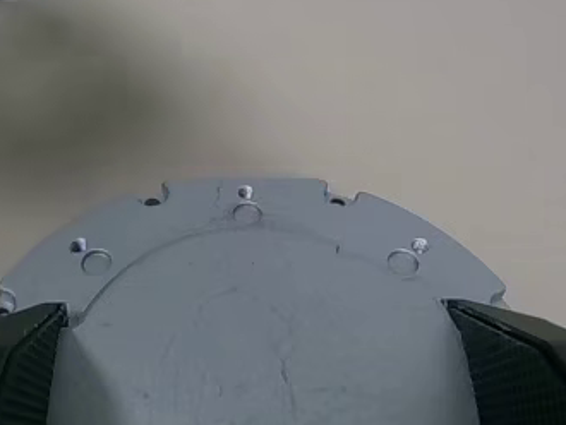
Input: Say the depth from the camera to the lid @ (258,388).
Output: 89 millimeters.
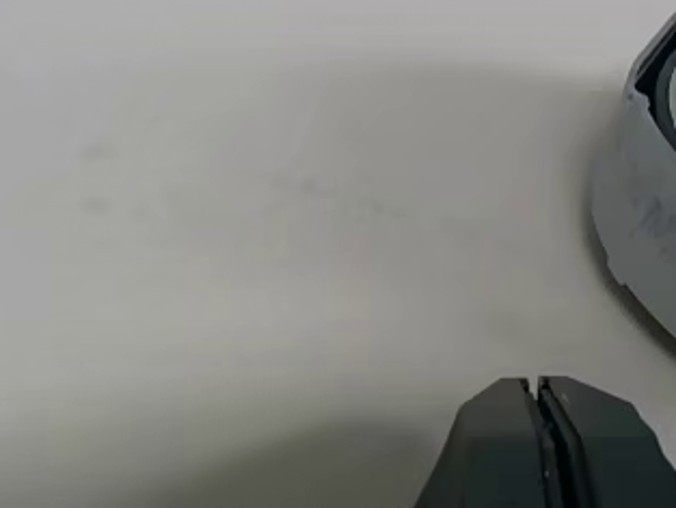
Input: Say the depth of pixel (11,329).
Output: 117 millimeters.
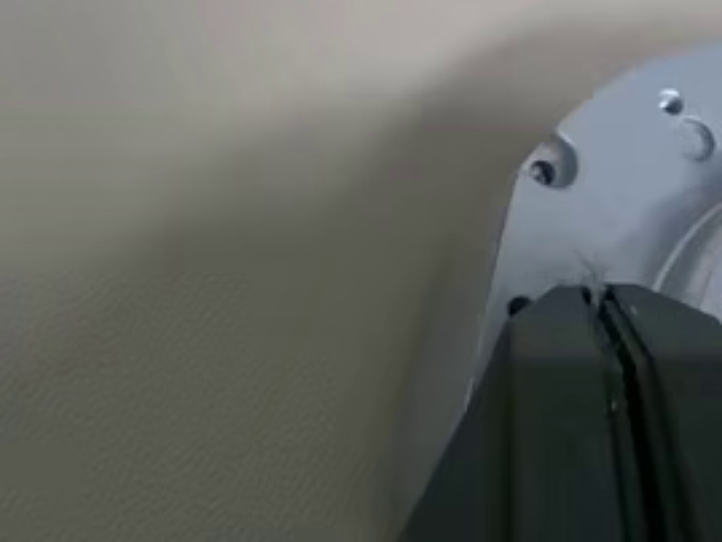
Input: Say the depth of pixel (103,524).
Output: 108 millimeters.
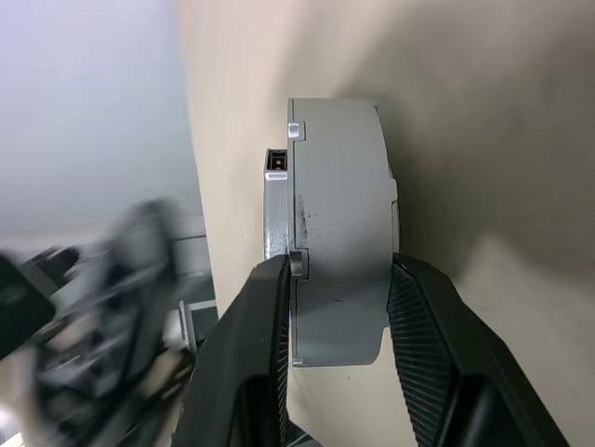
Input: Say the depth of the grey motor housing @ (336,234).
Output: 88 millimeters.
